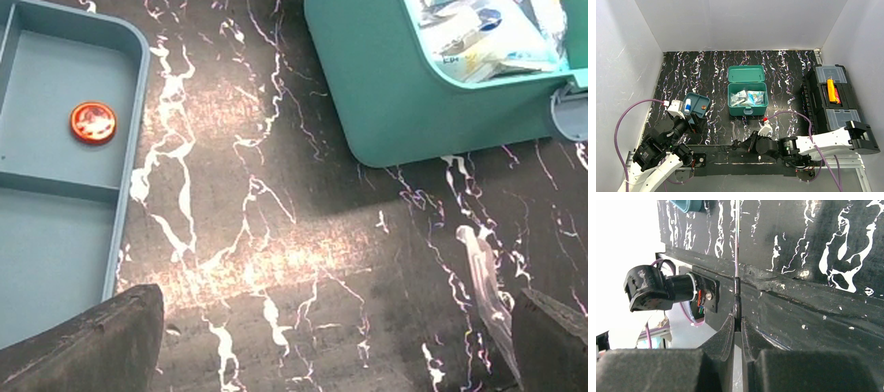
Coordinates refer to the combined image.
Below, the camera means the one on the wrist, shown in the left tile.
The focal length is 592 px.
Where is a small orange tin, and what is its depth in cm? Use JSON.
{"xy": [93, 120], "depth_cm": 35.0}
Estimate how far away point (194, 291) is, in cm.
35.1
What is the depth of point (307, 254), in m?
0.383
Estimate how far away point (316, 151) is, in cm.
40.7
